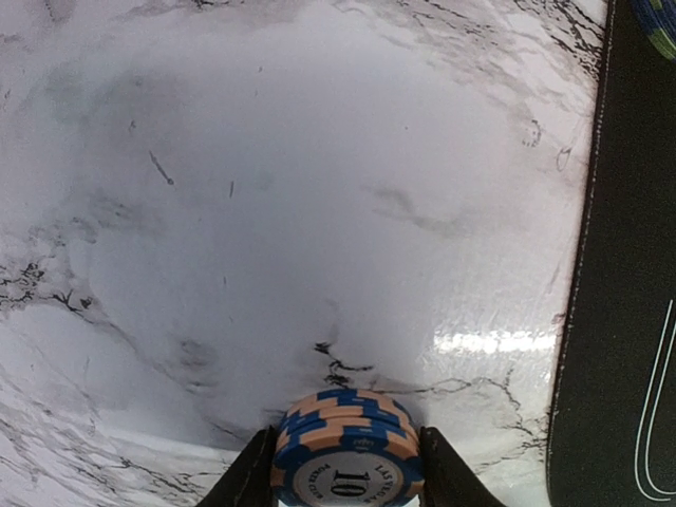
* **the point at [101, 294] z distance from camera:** 7.8 cm.
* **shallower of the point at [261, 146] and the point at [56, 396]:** The point at [261, 146].
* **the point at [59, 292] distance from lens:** 7.8 cm.
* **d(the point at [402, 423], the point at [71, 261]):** 9.6 cm.
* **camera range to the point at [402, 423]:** 8.2 cm.
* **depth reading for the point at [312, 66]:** 6.4 cm.
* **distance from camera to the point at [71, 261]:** 7.5 cm.
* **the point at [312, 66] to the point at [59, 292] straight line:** 8.9 cm.
